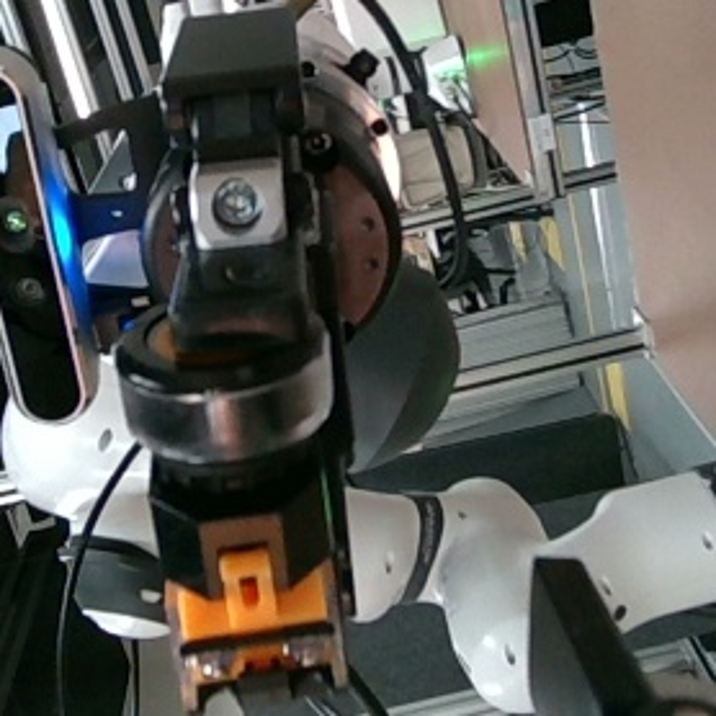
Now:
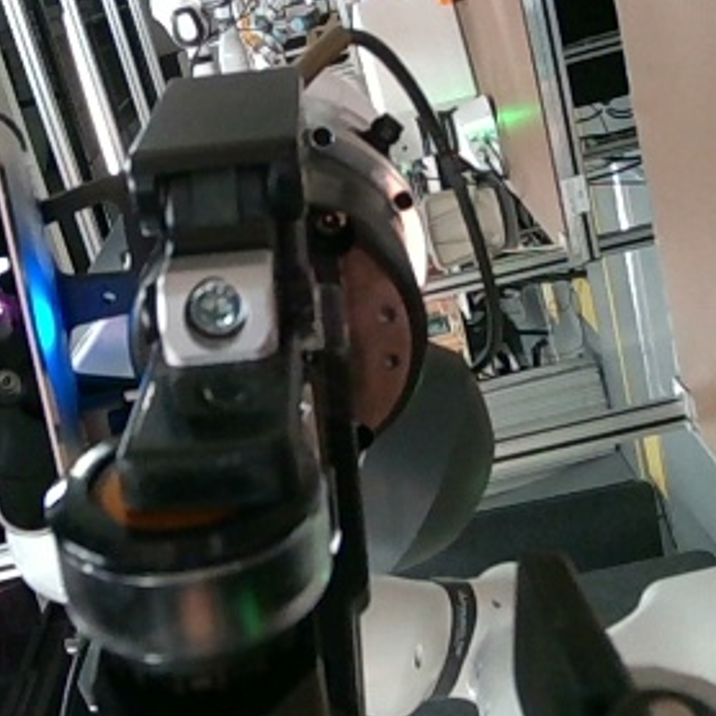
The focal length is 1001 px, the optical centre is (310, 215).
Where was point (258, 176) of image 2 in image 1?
[267, 98]
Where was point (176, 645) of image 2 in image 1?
[216, 451]
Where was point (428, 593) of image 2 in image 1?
[398, 505]
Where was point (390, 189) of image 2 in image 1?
[368, 116]
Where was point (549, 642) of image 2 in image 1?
on the gripper
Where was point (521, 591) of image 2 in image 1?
on the gripper
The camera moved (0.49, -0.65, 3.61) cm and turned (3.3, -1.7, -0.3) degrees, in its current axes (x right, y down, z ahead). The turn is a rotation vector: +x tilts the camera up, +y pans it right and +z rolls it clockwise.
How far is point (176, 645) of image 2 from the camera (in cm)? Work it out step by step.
In image 1: (216, 451)
Lens distortion: small
With the camera's turn undone = (216, 451) rotated by (-3.3, 1.7, 0.3) degrees = (243, 512)
Disparity in y = 512 - 645 = -133 px
Pixels from centre = 512 - 215 = 297 px
Depth = (focal length * move down - pixels from centre * move ahead) / disparity = (1001 * (-0.65) - 297 * 3.61) / (-133) = (-650.65 - 1072.17) / (-133) = -1722.82 / (-133) = 13.0 cm
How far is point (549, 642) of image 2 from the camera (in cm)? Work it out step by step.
In image 1: it moves with the camera, so can't triangulate
Estimated depth: about 12.4 cm
